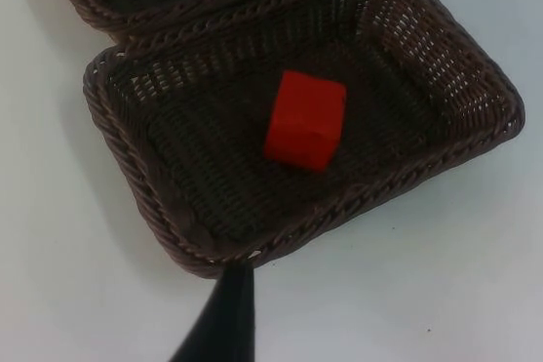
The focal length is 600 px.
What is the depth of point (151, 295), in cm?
41.1
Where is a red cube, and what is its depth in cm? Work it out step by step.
Location: (303, 138)
Endpoints: (296, 165), (318, 79)
Apparent size = sqrt((318 - 296)**2 + (165 - 79)**2) = 89 px
True size ~ 6.7 cm
Distance = focal length * true size / apparent size = 600 * 6.7 / 89 = 45.2 cm
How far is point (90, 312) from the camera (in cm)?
40.1
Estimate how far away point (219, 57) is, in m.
0.484
